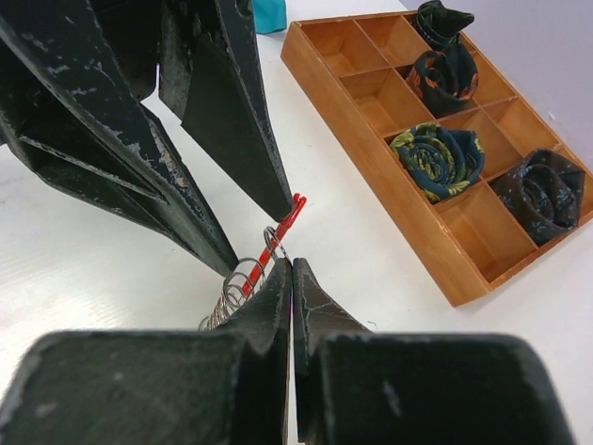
The surface at (83,226) is it farther from camera than the surface at (253,402)? (Y/N)
Y

The surface at (406,71) is it farther from camera than the surface at (125,271)? (Y/N)
Y

The surface at (442,101) is it farther from camera than the surface at (356,276)? (Y/N)
Y

